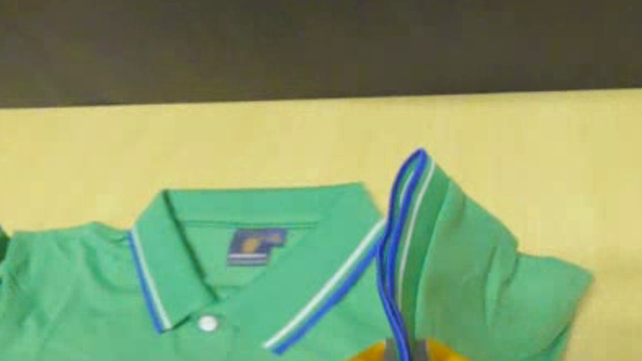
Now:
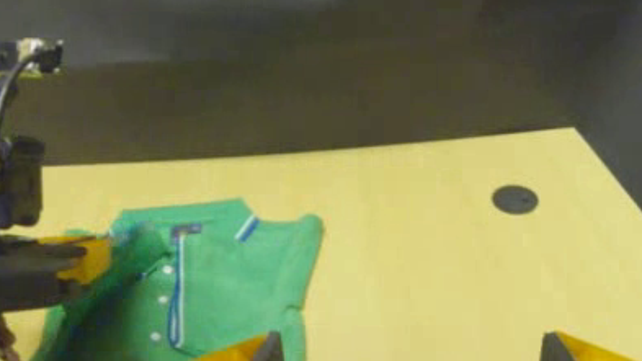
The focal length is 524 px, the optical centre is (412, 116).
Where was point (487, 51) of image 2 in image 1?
out of view
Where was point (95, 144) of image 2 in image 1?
[147, 75]
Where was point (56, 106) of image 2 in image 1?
[88, 24]
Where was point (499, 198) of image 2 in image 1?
out of view
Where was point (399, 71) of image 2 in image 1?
out of view
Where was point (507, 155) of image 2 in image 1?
out of view
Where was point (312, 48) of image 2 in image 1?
out of view
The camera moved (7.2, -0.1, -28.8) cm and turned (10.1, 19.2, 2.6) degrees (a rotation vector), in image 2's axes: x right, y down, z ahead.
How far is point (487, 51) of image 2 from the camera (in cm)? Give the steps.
Match in image 1: out of view, so can't triangulate
Depth by eye ≈ 61.3 cm
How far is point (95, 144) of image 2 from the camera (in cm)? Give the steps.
Match in image 1: (147, 75)
Lens distortion: too large to triangulate
Depth by eye ≈ 61.1 cm
